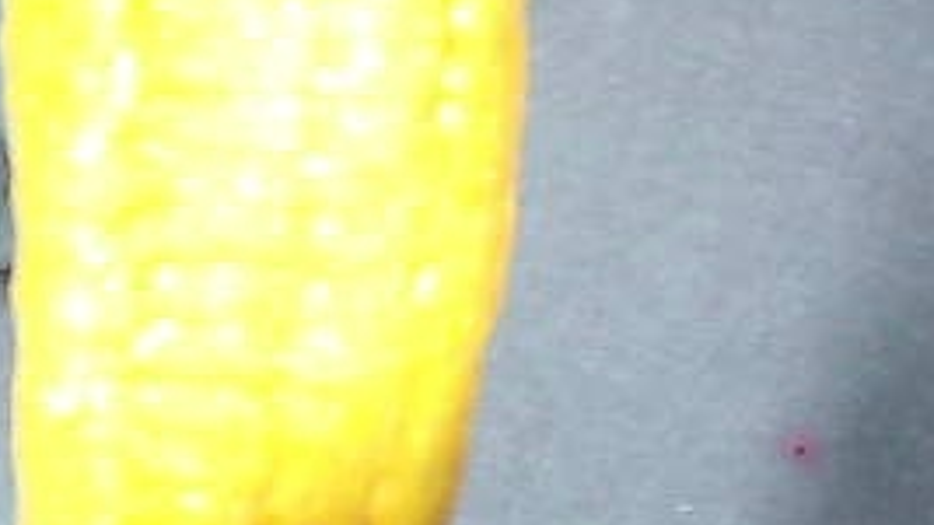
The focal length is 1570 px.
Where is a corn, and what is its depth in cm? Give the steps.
Location: (267, 22)
Opposite edges: (15, 439), (463, 439)
Size in the image = 463 - 15 = 448 px
Actual size: about 3.3 cm
Depth = focal length * actual size / size in the image = 1570 * 3.3 / 448 = 11.6 cm
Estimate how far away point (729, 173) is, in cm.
43.1
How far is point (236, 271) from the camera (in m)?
0.107
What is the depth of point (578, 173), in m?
0.435
